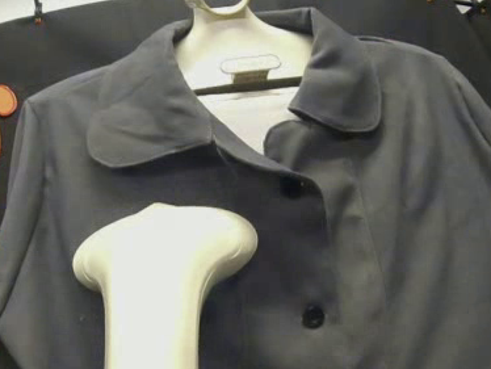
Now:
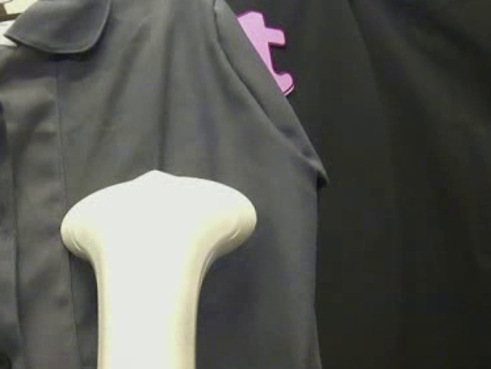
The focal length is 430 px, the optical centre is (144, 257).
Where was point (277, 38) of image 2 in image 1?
hidden
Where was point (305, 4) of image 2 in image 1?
[432, 29]
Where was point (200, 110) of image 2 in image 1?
[471, 189]
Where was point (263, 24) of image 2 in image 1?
hidden
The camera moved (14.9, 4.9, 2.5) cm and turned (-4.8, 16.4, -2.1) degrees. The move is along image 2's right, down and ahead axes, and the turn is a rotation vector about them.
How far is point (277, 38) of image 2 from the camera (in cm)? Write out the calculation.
Match in image 1: hidden, so can't triangulate
Depth by eye ≈ 105.4 cm
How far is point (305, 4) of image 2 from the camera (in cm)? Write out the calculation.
Match in image 1: (432, 29)
Lens distortion: too large to triangulate
Depth by eye ≈ 109.7 cm
